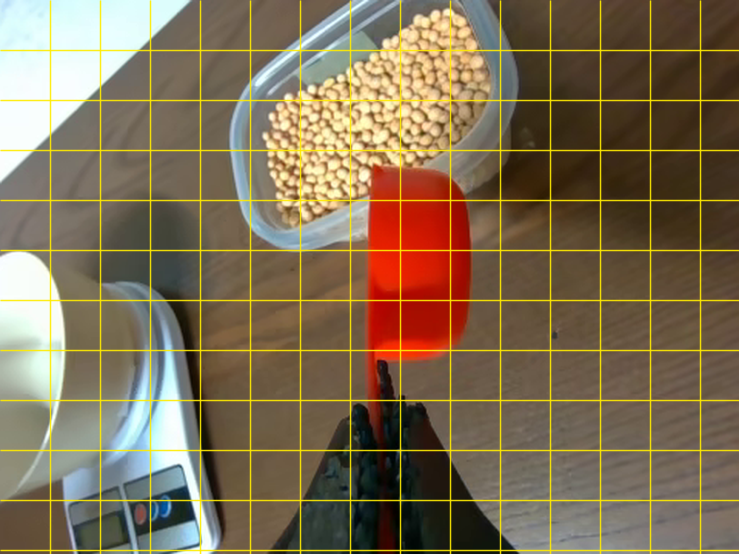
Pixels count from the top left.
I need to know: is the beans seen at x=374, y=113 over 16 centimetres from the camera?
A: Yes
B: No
A
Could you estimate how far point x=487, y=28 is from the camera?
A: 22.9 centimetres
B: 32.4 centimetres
A
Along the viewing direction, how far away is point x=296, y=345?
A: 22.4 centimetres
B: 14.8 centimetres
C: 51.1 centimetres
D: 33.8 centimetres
D
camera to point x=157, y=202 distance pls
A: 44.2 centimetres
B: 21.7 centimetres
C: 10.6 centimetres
A
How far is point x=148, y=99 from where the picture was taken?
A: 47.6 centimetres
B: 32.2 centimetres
A
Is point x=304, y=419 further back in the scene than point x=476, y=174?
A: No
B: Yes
B
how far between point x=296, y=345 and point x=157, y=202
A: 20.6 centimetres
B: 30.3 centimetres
A
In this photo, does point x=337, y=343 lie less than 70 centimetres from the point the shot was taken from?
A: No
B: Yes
B
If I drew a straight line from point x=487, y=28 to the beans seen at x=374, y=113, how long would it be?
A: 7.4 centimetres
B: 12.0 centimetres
A
